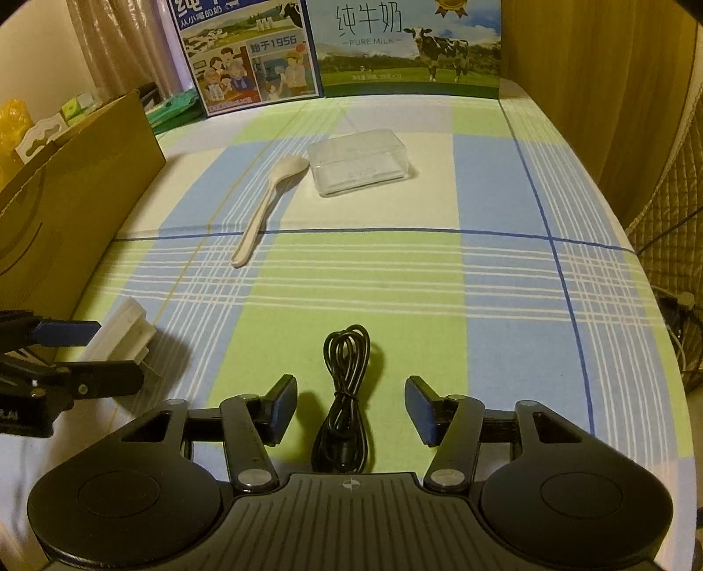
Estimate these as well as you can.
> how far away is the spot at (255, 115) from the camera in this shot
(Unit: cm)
~44.0 centimetres.
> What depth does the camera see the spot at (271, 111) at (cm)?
~43.8 centimetres.
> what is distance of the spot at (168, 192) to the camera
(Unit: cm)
~33.9 centimetres.
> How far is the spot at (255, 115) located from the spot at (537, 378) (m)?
~0.507 metres.
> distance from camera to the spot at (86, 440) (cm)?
~15.8 centimetres.
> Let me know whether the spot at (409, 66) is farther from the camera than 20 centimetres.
Yes.
